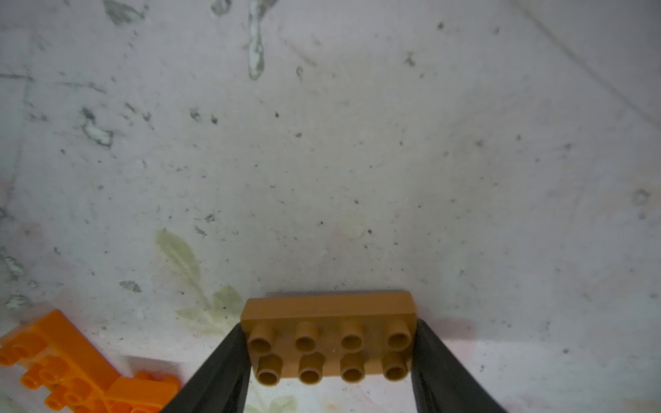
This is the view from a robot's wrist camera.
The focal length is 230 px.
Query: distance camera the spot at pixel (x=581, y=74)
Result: It's 6.2 centimeters away.
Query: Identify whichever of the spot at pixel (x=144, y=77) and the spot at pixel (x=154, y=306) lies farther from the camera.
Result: The farther one is the spot at pixel (x=154, y=306).
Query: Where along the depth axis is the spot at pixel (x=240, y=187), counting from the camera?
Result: Roughly 8.3 centimeters from the viewpoint.
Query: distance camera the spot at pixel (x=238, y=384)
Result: It's about 6.8 centimeters away.
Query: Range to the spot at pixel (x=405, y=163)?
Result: Looks like 7.5 centimeters.
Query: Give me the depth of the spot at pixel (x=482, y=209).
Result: It's roughly 7.7 centimeters from the lens.
